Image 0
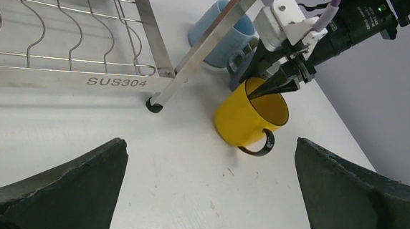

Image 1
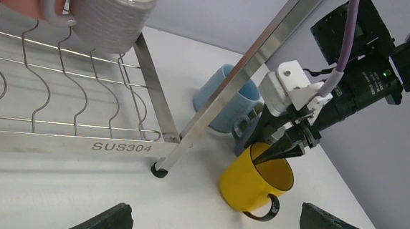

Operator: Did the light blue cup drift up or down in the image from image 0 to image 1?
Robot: down
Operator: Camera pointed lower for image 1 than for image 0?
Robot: no
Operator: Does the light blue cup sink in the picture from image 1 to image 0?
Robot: no
